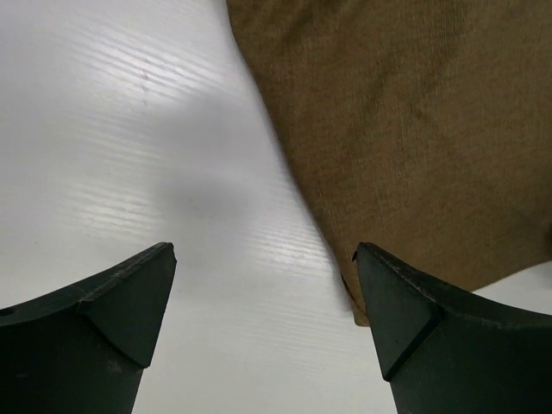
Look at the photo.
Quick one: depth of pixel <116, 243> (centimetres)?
21.9 centimetres

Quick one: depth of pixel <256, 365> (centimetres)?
27.0 centimetres

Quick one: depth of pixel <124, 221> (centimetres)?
21.6 centimetres

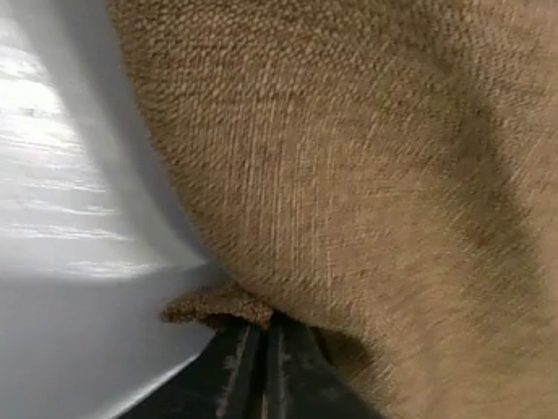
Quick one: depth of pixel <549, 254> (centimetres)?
16.7 centimetres

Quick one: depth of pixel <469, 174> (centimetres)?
14.8 centimetres

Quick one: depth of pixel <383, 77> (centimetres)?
13.0 centimetres

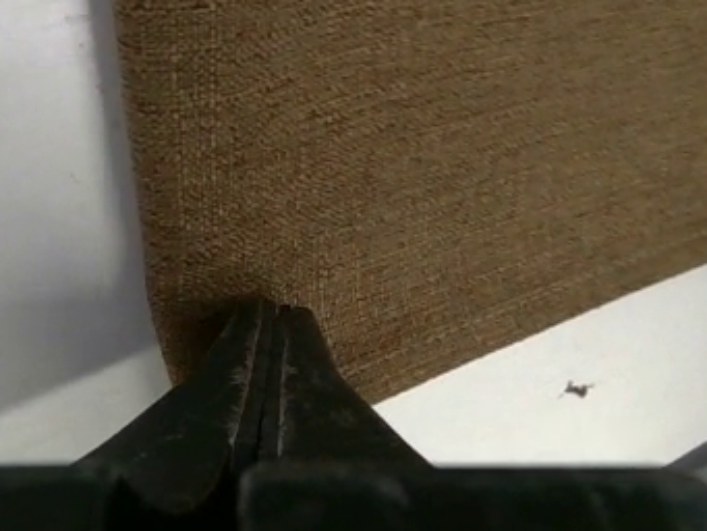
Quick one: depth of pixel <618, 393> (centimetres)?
25.2 centimetres

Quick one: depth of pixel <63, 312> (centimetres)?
13.2 centimetres

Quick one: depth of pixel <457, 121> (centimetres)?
15.6 centimetres

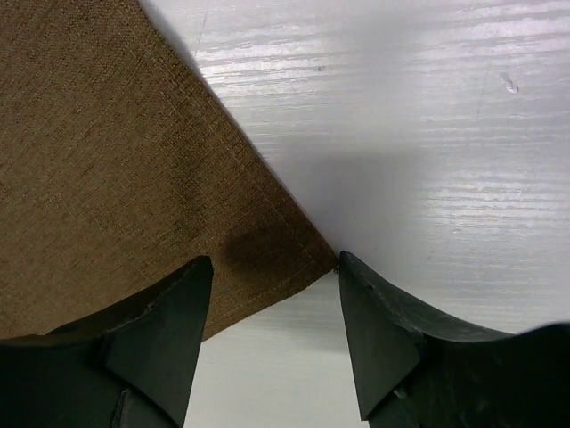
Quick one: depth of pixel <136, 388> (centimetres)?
7.5 centimetres

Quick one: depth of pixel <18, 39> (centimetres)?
13.9 centimetres

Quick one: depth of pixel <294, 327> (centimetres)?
16.9 centimetres

